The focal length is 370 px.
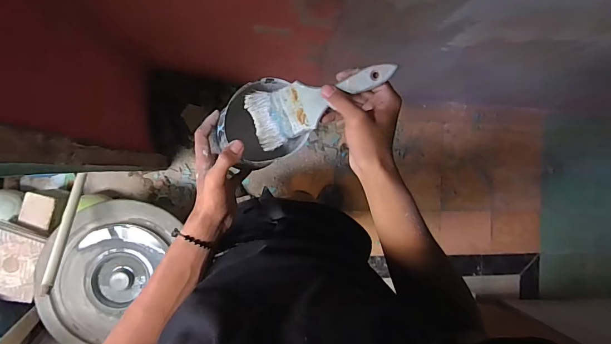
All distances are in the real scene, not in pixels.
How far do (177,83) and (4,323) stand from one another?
1.016m

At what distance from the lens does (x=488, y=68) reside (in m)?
1.553

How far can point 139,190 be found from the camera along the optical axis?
1552mm

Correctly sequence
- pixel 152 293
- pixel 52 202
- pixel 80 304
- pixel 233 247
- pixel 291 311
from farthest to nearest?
1. pixel 52 202
2. pixel 80 304
3. pixel 233 247
4. pixel 152 293
5. pixel 291 311

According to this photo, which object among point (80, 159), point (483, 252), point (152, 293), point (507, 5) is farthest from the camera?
point (483, 252)

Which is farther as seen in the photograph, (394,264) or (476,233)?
(476,233)

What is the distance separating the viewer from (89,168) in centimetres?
78.3

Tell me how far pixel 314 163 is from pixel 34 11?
1.103 m

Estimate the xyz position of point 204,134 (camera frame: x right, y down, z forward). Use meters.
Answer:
(-0.146, -0.054, 0.533)

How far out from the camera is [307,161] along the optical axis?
1.630m

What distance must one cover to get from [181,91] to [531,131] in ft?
5.036

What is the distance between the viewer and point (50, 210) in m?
1.305

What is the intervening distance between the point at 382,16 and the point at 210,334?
29.22 inches

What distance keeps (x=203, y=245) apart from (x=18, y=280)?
115.8 cm

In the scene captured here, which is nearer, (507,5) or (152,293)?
(152,293)

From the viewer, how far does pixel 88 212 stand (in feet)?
3.857

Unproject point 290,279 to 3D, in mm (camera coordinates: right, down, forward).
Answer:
(-15, 112, 383)

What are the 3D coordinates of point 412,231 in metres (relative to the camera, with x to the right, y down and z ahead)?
(0.131, 0.073, 0.449)

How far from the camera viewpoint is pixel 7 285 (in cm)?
122.8

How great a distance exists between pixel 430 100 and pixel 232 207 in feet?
4.632

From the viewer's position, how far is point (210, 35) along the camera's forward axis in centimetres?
94.7

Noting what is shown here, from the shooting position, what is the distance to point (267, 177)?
5.268ft

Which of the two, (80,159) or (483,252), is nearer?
(80,159)
